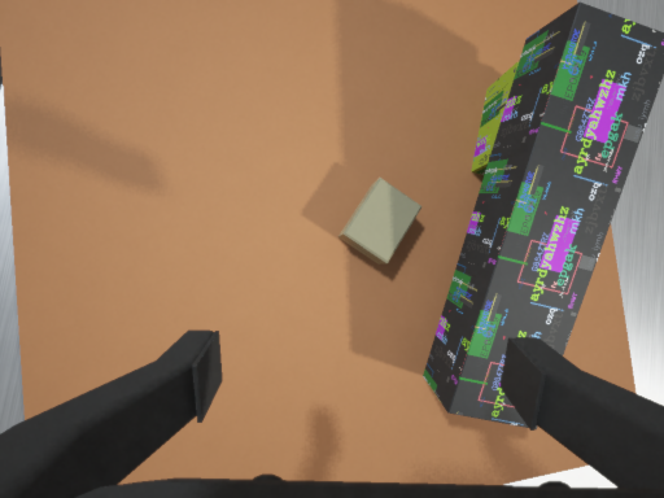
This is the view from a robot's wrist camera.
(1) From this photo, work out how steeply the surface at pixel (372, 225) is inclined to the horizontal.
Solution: Around 0°.
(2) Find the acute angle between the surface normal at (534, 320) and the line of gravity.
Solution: Around 13°.
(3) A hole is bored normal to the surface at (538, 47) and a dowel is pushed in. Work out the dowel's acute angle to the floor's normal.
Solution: Around 90°.
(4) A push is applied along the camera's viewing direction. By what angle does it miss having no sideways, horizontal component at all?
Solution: Around 9°.
